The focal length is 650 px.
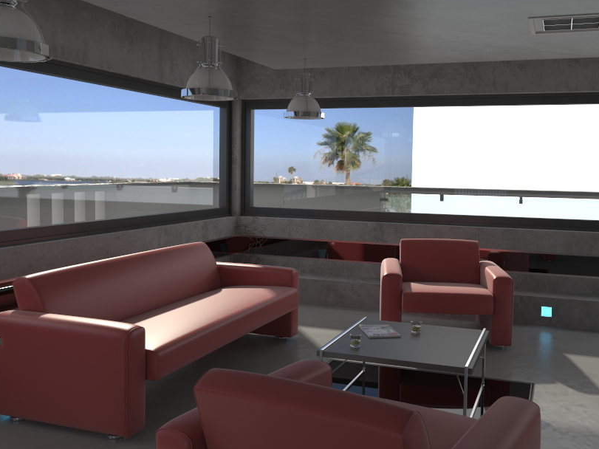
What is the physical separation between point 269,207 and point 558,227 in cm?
350

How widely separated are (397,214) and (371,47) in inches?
106

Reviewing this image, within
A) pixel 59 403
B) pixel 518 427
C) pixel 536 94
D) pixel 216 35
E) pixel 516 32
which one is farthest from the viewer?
pixel 536 94

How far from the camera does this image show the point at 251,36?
17.1 feet

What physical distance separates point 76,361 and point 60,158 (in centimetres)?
237

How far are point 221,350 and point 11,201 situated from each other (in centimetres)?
211

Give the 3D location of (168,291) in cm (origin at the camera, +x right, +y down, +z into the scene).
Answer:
(-107, 55, 546)

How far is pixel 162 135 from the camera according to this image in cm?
709

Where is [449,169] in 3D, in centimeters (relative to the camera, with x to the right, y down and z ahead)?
(175, -64, 757)

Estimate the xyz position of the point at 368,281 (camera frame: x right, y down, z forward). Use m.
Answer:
(0.80, 0.66, 7.56)

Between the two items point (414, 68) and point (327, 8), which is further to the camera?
point (414, 68)

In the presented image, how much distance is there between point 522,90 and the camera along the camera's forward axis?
702 centimetres

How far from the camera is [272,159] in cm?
840

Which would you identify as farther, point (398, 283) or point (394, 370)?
point (398, 283)

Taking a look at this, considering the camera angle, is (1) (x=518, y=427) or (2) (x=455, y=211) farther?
(2) (x=455, y=211)

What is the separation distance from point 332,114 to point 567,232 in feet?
10.1

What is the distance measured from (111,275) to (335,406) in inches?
127

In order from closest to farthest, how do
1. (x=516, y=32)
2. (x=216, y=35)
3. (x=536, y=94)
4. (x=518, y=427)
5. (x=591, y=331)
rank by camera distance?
1. (x=518, y=427)
2. (x=516, y=32)
3. (x=216, y=35)
4. (x=591, y=331)
5. (x=536, y=94)

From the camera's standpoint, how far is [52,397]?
3.99 m

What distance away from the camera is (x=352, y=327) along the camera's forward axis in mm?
4843

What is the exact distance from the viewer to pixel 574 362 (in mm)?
5478

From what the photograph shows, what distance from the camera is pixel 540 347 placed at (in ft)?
19.4

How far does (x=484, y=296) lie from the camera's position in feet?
18.8
